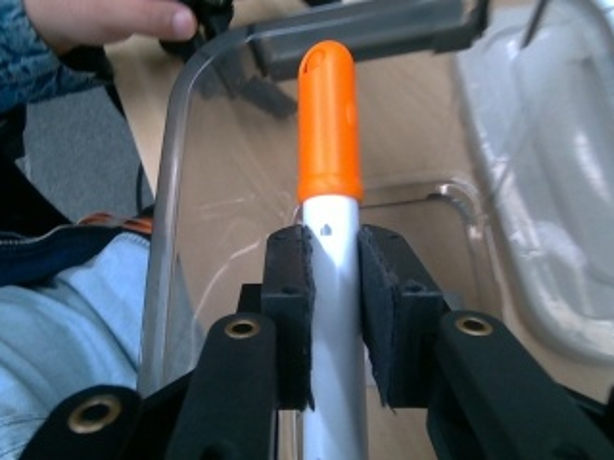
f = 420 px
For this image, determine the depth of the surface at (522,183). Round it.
roughly 25 centimetres
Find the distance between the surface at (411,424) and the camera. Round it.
roughly 22 centimetres
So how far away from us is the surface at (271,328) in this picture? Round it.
roughly 7 centimetres
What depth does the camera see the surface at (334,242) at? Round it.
roughly 10 centimetres
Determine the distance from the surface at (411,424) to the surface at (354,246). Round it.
roughly 16 centimetres
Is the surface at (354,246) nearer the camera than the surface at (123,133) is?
yep
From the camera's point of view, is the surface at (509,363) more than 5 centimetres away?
yep
